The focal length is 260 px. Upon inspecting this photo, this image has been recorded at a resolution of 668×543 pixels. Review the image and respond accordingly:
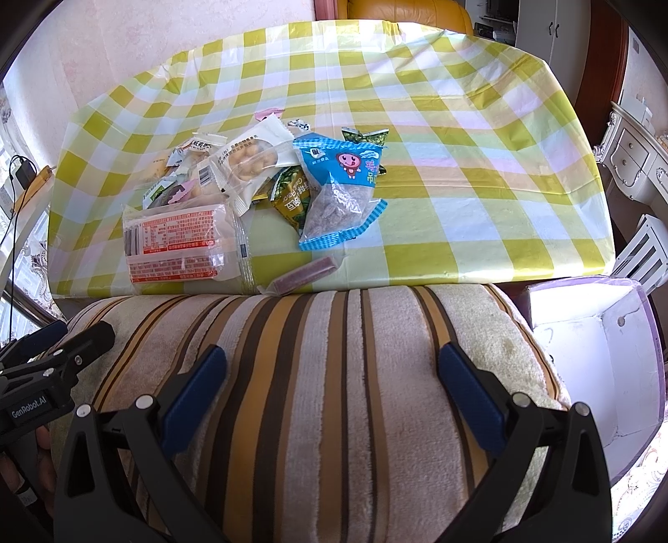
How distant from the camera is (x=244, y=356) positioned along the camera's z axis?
4.42 inches

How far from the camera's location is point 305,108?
14.64 inches

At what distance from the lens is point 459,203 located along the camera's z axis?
223 mm

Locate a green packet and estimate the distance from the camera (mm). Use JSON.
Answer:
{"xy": [292, 200], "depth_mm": 196}

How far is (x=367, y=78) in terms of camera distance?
410mm

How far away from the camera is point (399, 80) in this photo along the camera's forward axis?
0.393 metres

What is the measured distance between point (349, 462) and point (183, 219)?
0.172 m

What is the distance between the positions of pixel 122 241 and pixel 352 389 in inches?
12.52

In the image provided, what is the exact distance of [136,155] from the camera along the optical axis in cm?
34.8

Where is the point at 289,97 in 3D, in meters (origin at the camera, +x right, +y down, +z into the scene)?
(-0.083, -0.342, 0.405)

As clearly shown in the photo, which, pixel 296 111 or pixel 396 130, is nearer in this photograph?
pixel 396 130

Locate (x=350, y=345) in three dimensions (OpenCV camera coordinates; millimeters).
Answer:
(8, 32, 114)

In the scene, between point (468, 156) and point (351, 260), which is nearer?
point (351, 260)

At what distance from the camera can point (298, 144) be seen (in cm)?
17.1

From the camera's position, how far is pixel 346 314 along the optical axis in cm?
13.6

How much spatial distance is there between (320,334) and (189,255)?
10.9 centimetres

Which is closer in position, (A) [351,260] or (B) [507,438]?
(B) [507,438]

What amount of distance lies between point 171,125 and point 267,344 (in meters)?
0.537
